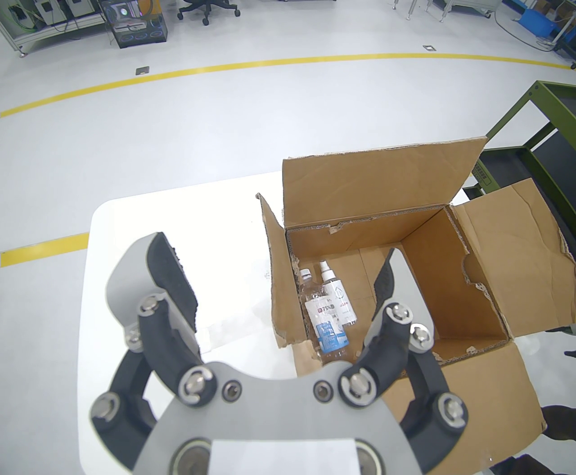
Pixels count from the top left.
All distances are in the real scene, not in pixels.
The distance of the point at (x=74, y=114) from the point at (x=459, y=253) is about 244.2 cm.
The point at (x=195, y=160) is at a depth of 138.9 cm.
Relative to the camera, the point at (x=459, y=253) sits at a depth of 36.3 cm.
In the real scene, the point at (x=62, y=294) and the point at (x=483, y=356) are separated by 156.2 cm, point to point.
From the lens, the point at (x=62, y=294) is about 100.9 cm away.
